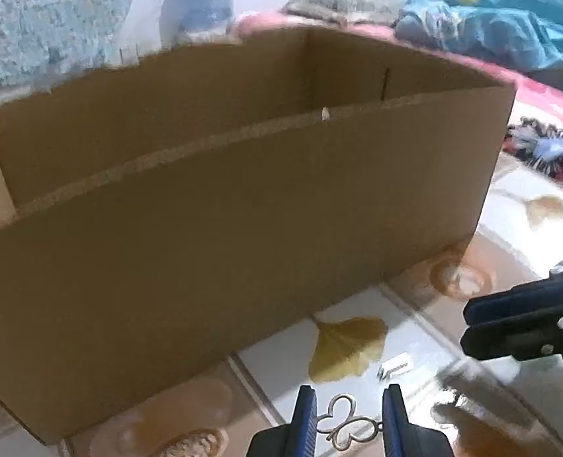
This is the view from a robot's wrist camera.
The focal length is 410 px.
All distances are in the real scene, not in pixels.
Operator: Distance of the point at 66,51 relative to the point at 180,142? Answer in a sentence.
Robot: The point at 66,51 lies at a distance from the point at 180,142 of about 1.904 m.
Operator: Distance of the point at 63,47 relative to the point at 50,149? Answer in a sentence.
Robot: The point at 63,47 lies at a distance from the point at 50,149 of about 1.927 m.
Operator: Distance of the point at 532,420 relative to the point at 190,44? Answer in a sentence.
Robot: The point at 532,420 lies at a distance from the point at 190,44 of about 0.349 m.
Operator: I need to know if the point at 548,206 is closer than 0.6 m to the camera. Reply YES or NO.
Robot: YES
Operator: What's the range from the camera to the point at 180,142? Answer in a sentence.
Robot: From where the picture was taken, the point at 180,142 is about 0.343 m away.
Operator: camera to the point at 50,149 distance pls
Answer in a sentence.
Robot: From the lens, the point at 50,149 is about 0.280 m away.
Operator: Okay, the point at 532,420 versus the point at 66,51: which one's closer to the camera? Answer in a sentence.
Robot: In this photo, of the point at 532,420 and the point at 66,51, the one closer to the camera is the point at 532,420.
Operator: Which object lies further away from the lens, the point at 63,47 or the point at 190,44? Answer in a sentence.
Robot: Of the point at 63,47 and the point at 190,44, the more distant from the viewpoint is the point at 63,47.
